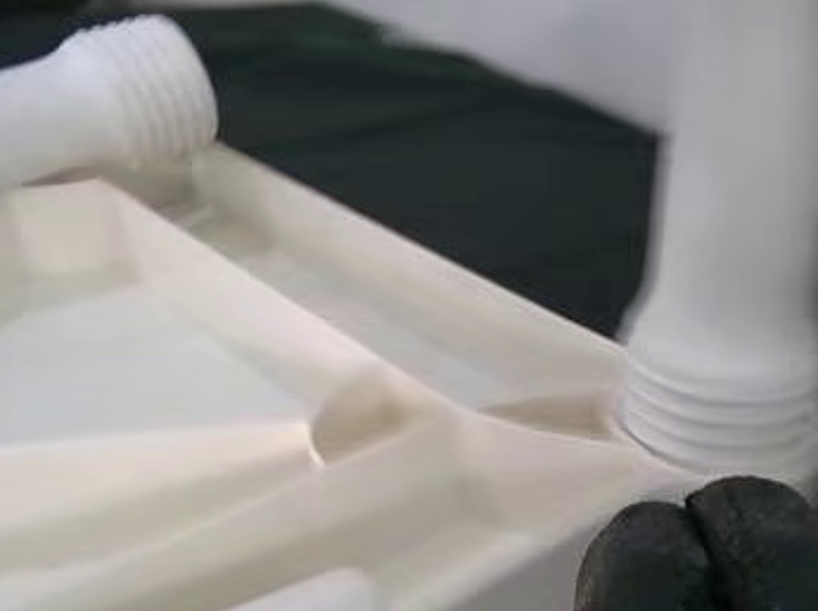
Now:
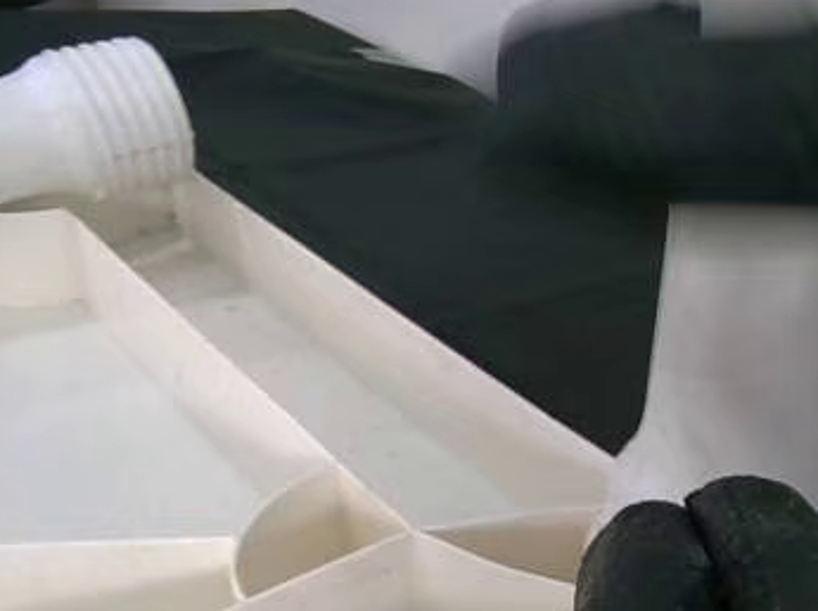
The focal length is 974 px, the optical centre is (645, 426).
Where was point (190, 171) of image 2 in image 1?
[213, 142]
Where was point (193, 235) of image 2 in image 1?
[213, 203]
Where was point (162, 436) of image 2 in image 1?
[203, 373]
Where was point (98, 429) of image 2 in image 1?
[145, 369]
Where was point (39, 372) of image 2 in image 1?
[90, 324]
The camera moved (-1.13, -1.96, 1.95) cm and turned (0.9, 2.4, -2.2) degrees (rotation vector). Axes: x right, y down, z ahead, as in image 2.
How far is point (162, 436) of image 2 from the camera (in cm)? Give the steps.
Match in image 1: (203, 373)
Lens distortion: small
Without the rotation = (203, 373) rotated by (-0.9, -2.4, 2.2) degrees = (155, 369)
Shift in y = 369 - 436 = -67 px
Pixels from centre = 369 - 426 = -57 px
Depth = (focal length × move down - pixels from centre × move ahead) / shift = (974 × (-1.96) - (-57) × 1.95) / (-67) = (-1909.04 - (-111.15)) / (-67) = -1797.89 / (-67) = 26.8 cm
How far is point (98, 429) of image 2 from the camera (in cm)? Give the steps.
Match in image 1: (145, 369)
Lens distortion: small
Without the rotation = (145, 369) rotated by (-0.9, -2.4, 2.2) degrees = (95, 363)
Shift in y = 363 - 429 = -66 px
Pixels from centre = 363 - 426 = -63 px
Depth = (focal length × move down - pixels from centre × move ahead) / shift = (974 × (-1.96) - (-63) × 1.95) / (-66) = (-1909.04 - (-122.85)) / (-66) = -1786.19 / (-66) = 27.1 cm
